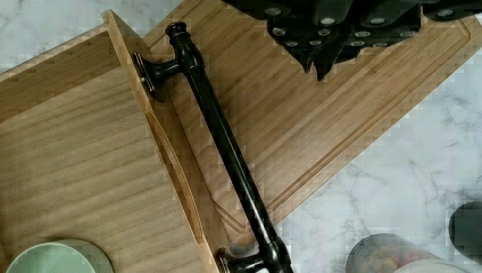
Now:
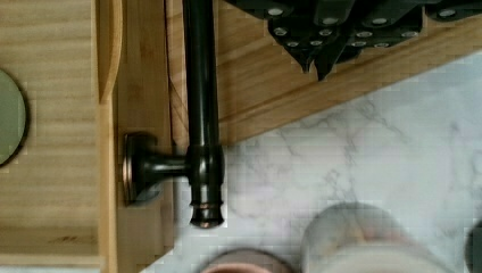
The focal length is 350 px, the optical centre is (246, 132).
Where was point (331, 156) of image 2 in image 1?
[342, 210]
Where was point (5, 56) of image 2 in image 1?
[76, 226]
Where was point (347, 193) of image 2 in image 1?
[363, 232]
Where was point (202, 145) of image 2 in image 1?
[268, 239]
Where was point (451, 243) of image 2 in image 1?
[441, 238]
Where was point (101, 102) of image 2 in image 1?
[199, 241]
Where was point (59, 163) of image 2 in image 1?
out of view
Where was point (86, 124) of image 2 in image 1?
[162, 254]
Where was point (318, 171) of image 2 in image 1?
[338, 223]
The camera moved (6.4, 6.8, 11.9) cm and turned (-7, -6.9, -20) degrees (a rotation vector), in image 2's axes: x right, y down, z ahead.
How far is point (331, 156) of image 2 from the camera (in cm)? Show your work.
Same point in image 1: (342, 210)
Lens distortion: small
Without the rotation = (342, 210) rotated by (7, 6.9, 20) degrees = (359, 204)
Shift in y = 204 - 156 = 48 px
Pixels from centre = 204 - 132 = 72 px
Depth = (focal length * move down - pixels from centre * move ahead) / shift = (350 * 6.8 - 72 * 11.9) / 48 = (2380 - 856.8) / 48 = 1523.2 / 48 = 31.7 cm
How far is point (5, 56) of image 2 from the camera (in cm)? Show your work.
Same point in image 1: (76, 226)
Lens distortion: small
Without the rotation = (76, 226) rotated by (7, 6.9, 20) degrees = (114, 127)
Shift in x = 114 - 5 = 109 px
Pixels from centre = 114 - 246 = -132 px
Depth = (focal length * move right - pixels from centre * move ahead) / shift = (350 * 6.4 - (-132) * 11.9) / 109 = (2240 - (-1570.8)) / 109 = 3810.8 / 109 = 35.0 cm
